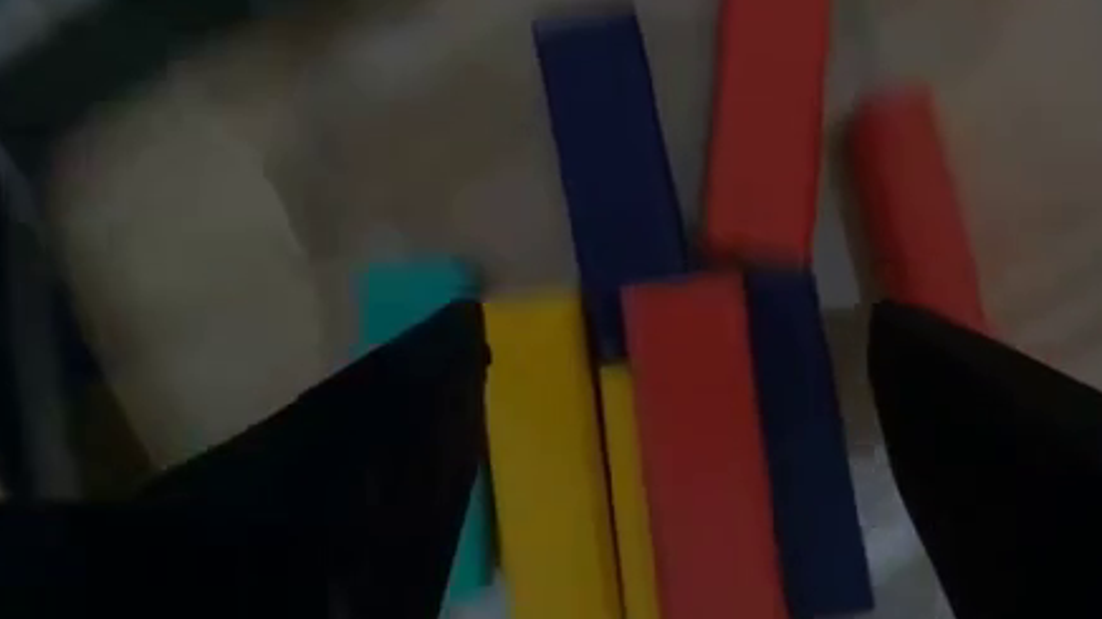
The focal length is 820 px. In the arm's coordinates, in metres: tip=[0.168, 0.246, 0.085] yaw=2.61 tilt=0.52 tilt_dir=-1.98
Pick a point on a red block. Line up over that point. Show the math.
Red block: pixel (681, 314)
Going straight down, the gripper lands at: (688, 339)
Offset right in the picture ≈ -0.002 m
Offset up in the picture ≈ 0.005 m
Picture right, in the arm's axes = (cos(yaw), sin(yaw)) = (cos(2.61), sin(2.61)) = (-0.862, 0.507)
Picture up, in the arm's axes = (-sin(yaw), cos(yaw)) = (-0.507, -0.862)
Move = offset right * picture right + offset up * picture up = -0.002 * (-0.862, 0.507) + 0.005 * (-0.507, -0.862) = (-0.001, -0.005) m
Goal = tip + move = (0.168, 0.246) + (-0.001, -0.005) = (0.167, 0.241) m
Length of the move = sqrt((-0.001)^2 + (-0.005)^2) = 0.005 m
Lined up before moving (within 0.02 m)? 0.005 < 0.02, so yes
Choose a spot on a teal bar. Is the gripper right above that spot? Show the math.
Teal bar: pixel (405, 289)
Going straight down, the gripper lands at: (688, 339)
Offset right in the picture ≈ -0.064 m
Offset up in the picture ≈ 0.011 m
Picture right, in the arm's axes = (cos(yaw), sin(yaw)) = (cos(2.61), sin(2.61)) = (-0.862, 0.507)
Picture up, in the arm's axes = (-sin(yaw), cos(yaw)) = (-0.507, -0.862)
Move = offset right * picture right + offset up * picture up = -0.064 * (-0.862, 0.507) + 0.011 * (-0.507, -0.862) = (0.050, -0.042) m
Goal = tip + move = (0.168, 0.246) + (0.050, -0.042) = (0.218, 0.204) m
Length of the move = sqrt(0.050^2 + (-0.042)^2) = 0.065 m
Lined up (within 0.02 m)? 0.065 >= 0.02, so no
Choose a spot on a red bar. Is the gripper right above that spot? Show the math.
Red bar: pixel (923, 258)
Going straight down, the gripper lands at: (688, 339)
Offset right in the picture ≈ 0.049 m
Offset up in the picture ≈ 0.017 m
Picture right, in the arm's axes = (cos(yaw), sin(yaw)) = (cos(2.61), sin(2.61)) = (-0.862, 0.507)
Picture up, in the arm's axes = (-sin(yaw), cos(yaw)) = (-0.507, -0.862)
Move = offset right * picture right + offset up * picture up = 0.049 * (-0.862, 0.507) + 0.017 * (-0.507, -0.862) = (-0.051, 0.010) m
Goal = tip + move = (0.168, 0.246) + (-0.051, 0.010) = (0.117, 0.256) m
Length of the move = sqrt((-0.051)^2 + 0.010^2) = 0.052 m
Lined up (within 0.02 m)? 0.052 >= 0.02, so no
